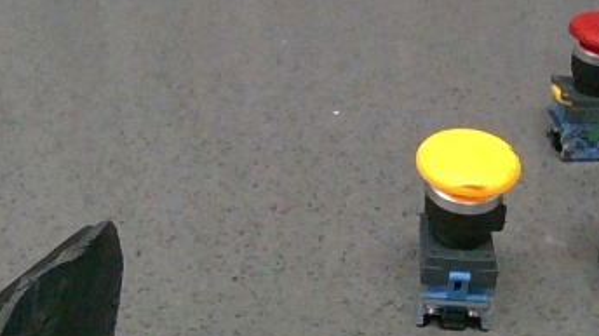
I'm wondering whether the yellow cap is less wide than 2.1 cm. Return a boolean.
false
